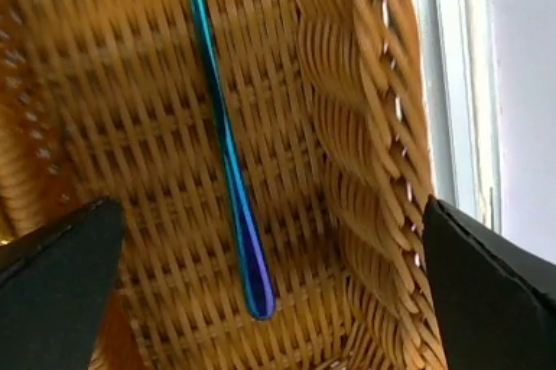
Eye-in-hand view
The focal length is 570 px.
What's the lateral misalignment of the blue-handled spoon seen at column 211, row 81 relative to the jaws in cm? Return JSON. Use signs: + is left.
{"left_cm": 2.1}

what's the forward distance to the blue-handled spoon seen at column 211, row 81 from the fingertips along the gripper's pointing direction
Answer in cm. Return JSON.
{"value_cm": 5.3}

